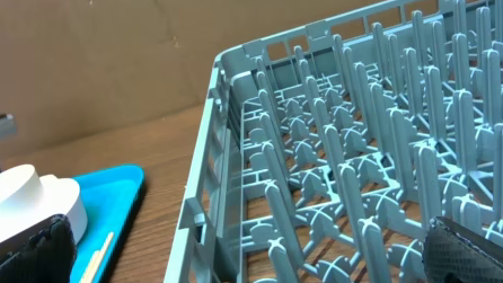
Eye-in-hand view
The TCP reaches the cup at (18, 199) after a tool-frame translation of 23.3 cm to the left, 17.2 cm down and 22.0 cm forward.
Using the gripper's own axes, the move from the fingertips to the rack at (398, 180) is 12.8 cm to the right, 12.1 cm down and 18.5 cm forward.
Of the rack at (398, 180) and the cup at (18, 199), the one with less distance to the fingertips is the rack.
